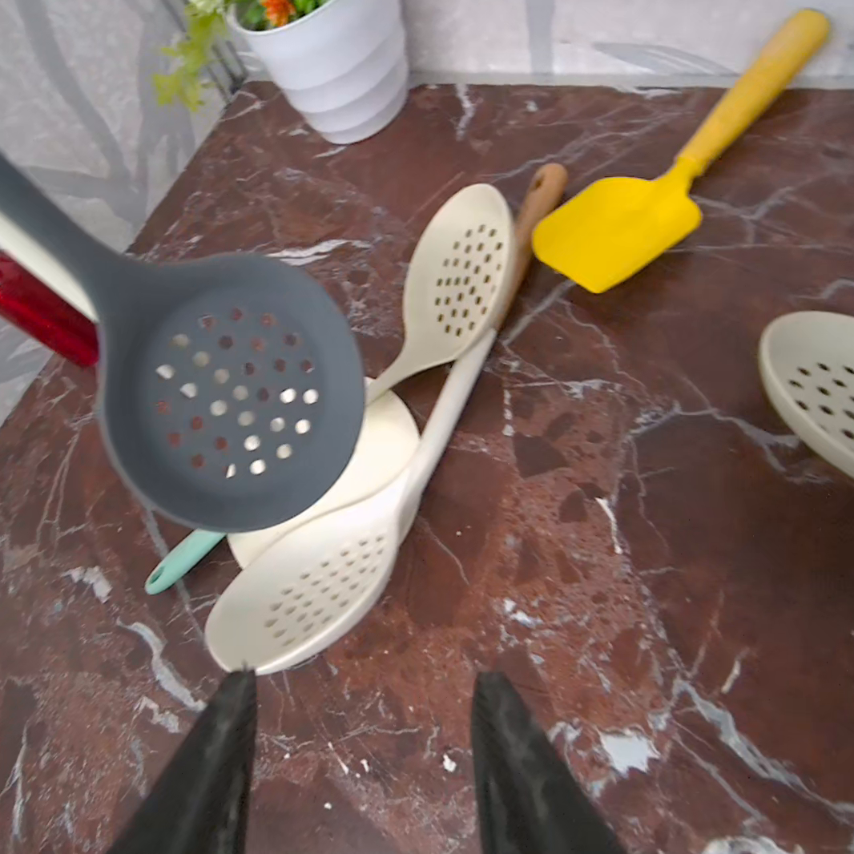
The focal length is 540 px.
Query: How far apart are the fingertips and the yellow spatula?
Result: 31.7cm
